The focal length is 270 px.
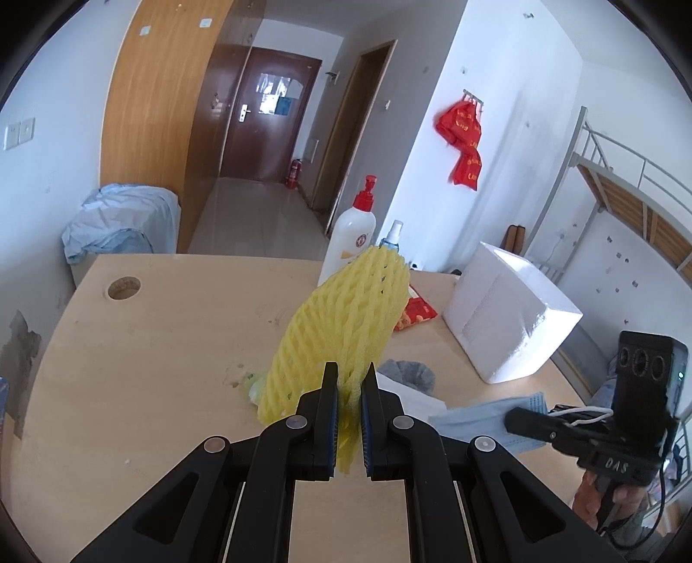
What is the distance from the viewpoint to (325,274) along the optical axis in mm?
410

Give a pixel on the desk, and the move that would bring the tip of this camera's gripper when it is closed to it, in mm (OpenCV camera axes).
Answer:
(151, 328), offset (-246, -1, 136)

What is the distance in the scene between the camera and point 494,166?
164.2 cm

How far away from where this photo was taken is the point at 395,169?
1.56 m

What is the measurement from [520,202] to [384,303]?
103.00 inches

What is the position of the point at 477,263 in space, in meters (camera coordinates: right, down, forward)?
(0.217, -0.063, 0.405)

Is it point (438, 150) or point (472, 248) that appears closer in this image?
point (438, 150)

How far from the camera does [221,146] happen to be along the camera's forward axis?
2825 mm

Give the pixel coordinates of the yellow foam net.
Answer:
(341,328)

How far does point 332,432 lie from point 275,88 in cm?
407.2

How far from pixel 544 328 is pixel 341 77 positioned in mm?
3464

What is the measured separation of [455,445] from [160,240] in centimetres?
140.7

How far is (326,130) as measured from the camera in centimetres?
268.3

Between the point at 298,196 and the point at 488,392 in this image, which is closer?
the point at 488,392

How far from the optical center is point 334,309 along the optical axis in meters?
0.12

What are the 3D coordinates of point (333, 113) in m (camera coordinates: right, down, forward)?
(-0.164, -2.182, 2.538)

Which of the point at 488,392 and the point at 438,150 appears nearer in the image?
the point at 488,392

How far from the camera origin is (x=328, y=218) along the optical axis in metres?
2.48

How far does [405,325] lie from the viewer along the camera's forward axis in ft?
1.37
